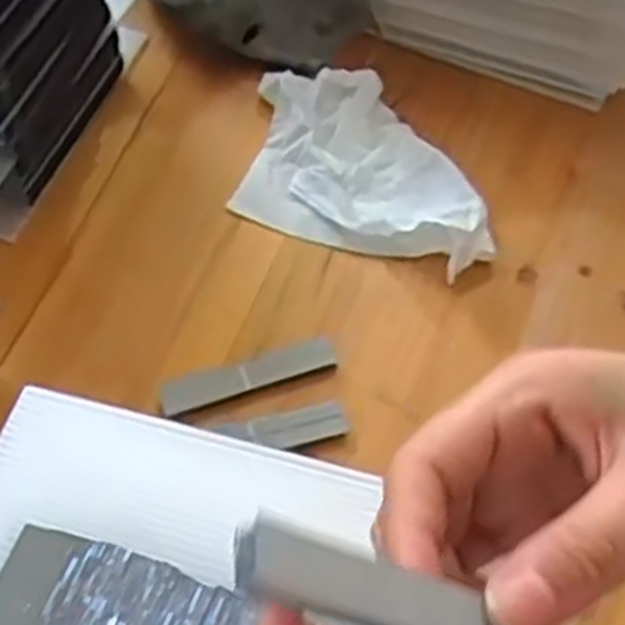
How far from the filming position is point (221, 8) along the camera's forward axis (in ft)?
1.722

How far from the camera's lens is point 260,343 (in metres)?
0.454

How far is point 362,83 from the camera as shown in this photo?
1.705 ft

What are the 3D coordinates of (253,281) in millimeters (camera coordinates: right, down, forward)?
(-29, -14, 470)

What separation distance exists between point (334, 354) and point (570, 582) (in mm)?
231

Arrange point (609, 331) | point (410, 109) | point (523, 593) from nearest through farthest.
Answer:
point (523, 593) → point (609, 331) → point (410, 109)

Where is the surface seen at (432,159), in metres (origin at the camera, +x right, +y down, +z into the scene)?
(0.060, -0.076, 0.503)

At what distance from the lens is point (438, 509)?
24.0 cm

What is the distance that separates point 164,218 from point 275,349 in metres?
0.099

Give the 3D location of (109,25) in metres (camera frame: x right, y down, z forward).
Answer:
(-0.108, -0.149, 0.516)

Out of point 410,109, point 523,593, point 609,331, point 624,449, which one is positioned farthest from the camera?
point 410,109

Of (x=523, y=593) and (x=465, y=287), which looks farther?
(x=465, y=287)

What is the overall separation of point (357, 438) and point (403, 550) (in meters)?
0.191

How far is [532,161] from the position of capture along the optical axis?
508 mm

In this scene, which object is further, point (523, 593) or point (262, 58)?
point (262, 58)

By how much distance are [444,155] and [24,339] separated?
9.01 inches

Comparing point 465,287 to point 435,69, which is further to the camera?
point 435,69

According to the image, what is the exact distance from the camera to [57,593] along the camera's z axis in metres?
0.290

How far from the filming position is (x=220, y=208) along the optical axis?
1.622ft

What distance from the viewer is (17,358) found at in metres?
0.451

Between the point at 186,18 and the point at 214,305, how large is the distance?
168 millimetres

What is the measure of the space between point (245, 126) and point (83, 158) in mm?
88

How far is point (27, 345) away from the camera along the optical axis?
17.85 inches
